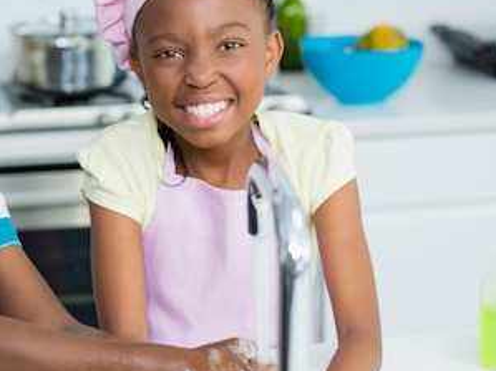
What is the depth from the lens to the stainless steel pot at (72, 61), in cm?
265.2
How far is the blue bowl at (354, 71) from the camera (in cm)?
266.6
